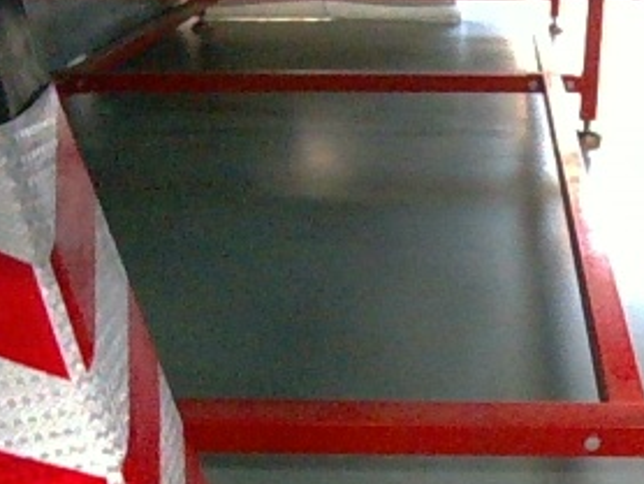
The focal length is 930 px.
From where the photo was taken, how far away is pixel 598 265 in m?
1.16

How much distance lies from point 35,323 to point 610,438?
54.4cm

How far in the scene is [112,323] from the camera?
60.4cm

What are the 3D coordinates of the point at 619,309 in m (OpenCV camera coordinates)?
(0.347, 0.076, 1.054)

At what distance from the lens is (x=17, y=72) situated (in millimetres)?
532

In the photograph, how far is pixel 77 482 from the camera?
555 millimetres

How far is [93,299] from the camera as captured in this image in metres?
0.58

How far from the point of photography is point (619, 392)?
895 mm

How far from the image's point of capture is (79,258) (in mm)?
570

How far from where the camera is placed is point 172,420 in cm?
68.7

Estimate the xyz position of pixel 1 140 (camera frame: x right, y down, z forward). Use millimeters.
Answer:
(-157, -48, 510)

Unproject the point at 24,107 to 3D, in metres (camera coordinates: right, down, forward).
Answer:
(-0.152, -0.067, 0.533)

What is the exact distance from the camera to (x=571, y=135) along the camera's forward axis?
169.1 cm
